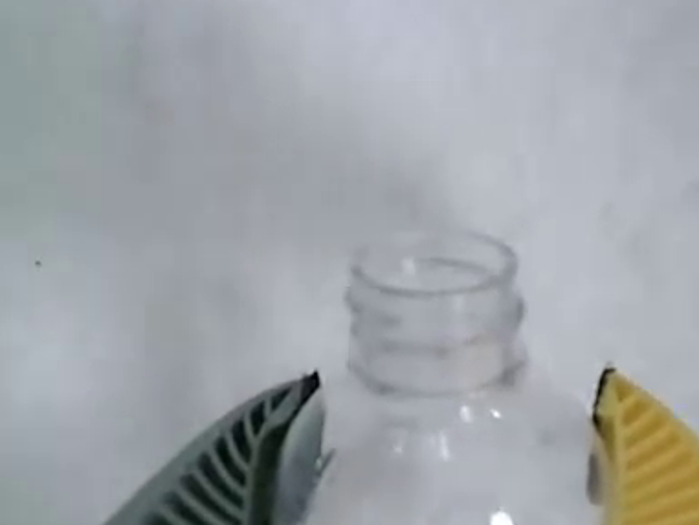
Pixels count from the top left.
Camera distance of the surface at 597,173?
A: 145 mm
B: 76 mm
Answer: A
Distance of the surface at 666,351 relative to the surface at 375,287?
A: 27 mm
B: 13 mm
C: 7 mm
D: 55 mm
Answer: D
how about the surface at 666,351, is it farther than 300 mm from the camera
A: Yes
B: No
Answer: B
So how far away from us is the surface at 276,54 in this picture?
A: 646 mm
B: 1355 mm
C: 147 mm
D: 308 mm
Answer: C
Give an estimate of the distance between the surface at 276,54 and the surface at 422,11.
A: 52 mm
B: 27 mm
Answer: B
Judging from the image, how far is the surface at 355,61 from the surface at 597,173?
A: 11 mm
B: 99 mm
C: 47 mm
D: 23 mm
Answer: C
